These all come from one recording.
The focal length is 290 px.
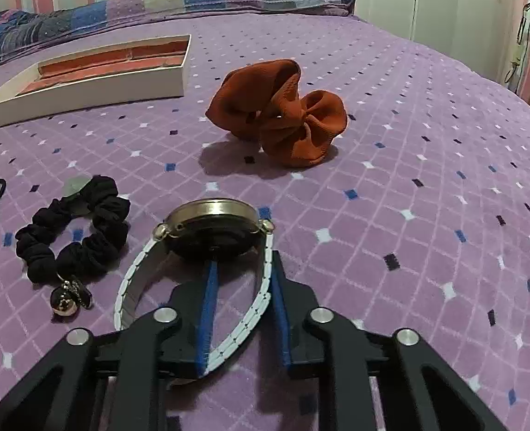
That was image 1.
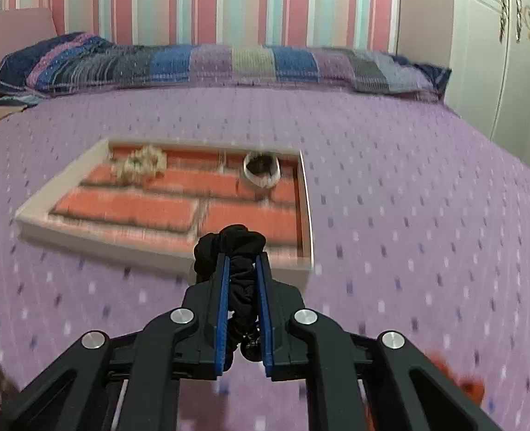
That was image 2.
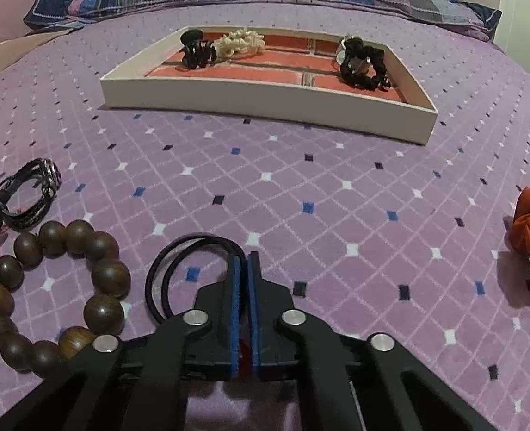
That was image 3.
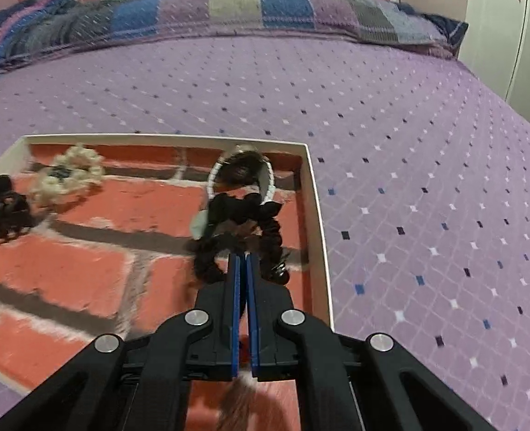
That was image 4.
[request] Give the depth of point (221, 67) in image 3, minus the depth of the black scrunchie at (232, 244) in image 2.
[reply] 211 millimetres
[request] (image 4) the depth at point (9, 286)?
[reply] 153 millimetres
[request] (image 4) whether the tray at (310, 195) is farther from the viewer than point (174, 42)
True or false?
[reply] False
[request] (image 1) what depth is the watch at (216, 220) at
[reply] 108 millimetres
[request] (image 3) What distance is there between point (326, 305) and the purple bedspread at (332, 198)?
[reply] 70 millimetres
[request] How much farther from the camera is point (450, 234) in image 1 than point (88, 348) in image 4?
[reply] 80 millimetres
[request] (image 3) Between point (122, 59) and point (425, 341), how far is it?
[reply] 533 millimetres
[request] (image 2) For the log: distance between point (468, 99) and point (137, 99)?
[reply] 1434 millimetres
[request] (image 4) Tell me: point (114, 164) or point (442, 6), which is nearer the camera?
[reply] Point (114, 164)
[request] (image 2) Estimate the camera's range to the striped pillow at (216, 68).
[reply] 952 millimetres
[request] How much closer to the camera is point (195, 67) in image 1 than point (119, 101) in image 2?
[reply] 412 millimetres
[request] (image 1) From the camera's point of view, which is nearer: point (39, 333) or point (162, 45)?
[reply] Point (39, 333)
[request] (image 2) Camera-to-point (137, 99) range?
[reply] 792 millimetres
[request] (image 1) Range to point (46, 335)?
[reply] 91 millimetres
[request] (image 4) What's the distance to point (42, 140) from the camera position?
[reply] 246 millimetres
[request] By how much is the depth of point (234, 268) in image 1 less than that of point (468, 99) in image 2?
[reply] 905 millimetres
